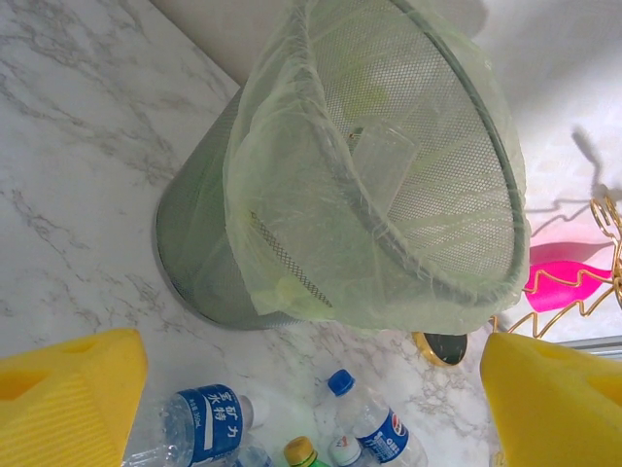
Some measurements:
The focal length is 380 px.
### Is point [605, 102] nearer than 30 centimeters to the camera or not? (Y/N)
N.

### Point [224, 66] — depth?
Roughly 56.6 centimeters.

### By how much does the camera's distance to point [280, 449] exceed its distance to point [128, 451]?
Depth difference is 9.2 centimeters.

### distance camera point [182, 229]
34.8 centimeters.

